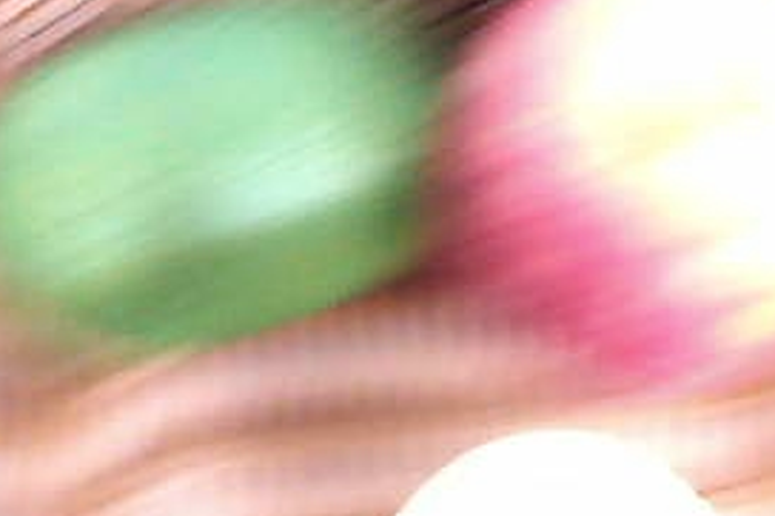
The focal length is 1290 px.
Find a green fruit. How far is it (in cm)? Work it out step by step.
Position in the image: (200, 178)
Edges: (172, 14), (244, 331)
Size in pixels = sqrt((244 - 172)**2 + (331 - 14)**2) = 325 px
Real size ~ 5.3 cm
Distance from the camera = focal length * real size / size in pixels = 1290 * 5.3 / 325 = 21.0 cm
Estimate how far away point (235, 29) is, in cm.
19.8
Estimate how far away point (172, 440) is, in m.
0.242
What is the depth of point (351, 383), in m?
0.246
